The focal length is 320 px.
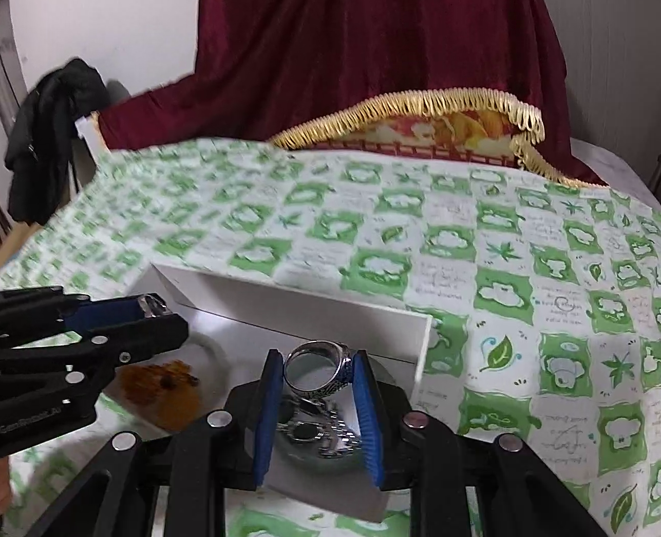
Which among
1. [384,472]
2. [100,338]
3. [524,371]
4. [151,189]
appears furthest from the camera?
[151,189]

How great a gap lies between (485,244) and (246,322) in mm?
193

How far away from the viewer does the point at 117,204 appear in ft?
1.249

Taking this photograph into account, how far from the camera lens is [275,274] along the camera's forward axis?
0.233 metres

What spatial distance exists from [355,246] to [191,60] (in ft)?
2.507

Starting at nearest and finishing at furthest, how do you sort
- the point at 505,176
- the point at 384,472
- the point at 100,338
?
the point at 384,472, the point at 100,338, the point at 505,176

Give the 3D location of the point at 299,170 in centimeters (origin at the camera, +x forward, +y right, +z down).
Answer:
(35.7, -3.5, -11.6)

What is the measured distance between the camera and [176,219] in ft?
1.035

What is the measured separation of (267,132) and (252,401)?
1.301 ft

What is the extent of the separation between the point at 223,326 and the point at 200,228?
0.135 metres

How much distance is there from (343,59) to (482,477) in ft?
1.261

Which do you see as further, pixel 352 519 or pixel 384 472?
pixel 352 519

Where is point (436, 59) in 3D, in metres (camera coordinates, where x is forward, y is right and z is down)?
(0.266, 0.113, -0.221)

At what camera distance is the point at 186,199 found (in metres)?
0.348

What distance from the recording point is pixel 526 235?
0.237m

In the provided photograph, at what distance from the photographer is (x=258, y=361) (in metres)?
0.182

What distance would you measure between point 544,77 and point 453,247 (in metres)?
0.235

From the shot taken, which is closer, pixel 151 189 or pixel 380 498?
pixel 380 498

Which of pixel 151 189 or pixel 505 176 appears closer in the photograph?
pixel 505 176

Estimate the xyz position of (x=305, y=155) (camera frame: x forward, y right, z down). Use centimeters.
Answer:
(38.3, -3.1, -14.3)

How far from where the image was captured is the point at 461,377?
15.9 centimetres

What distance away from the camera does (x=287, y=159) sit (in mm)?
385

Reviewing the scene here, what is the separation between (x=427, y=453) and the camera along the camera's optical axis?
0.060 m
